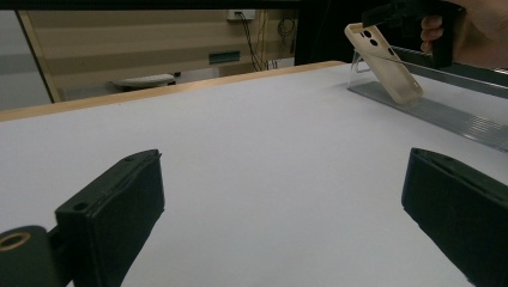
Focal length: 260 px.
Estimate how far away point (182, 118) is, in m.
0.353
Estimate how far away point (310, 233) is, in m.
0.198
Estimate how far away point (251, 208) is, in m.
0.218
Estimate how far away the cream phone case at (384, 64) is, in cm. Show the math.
Actual span ≈ 16.7 cm
Endpoints: (355, 24), (412, 101)
Span in the image = √((412 - 355)² + (101 - 24)²) = 96 px
Distance = focal length · actual span / span in the image = 260 · 16.7 / 96 = 45.2 cm
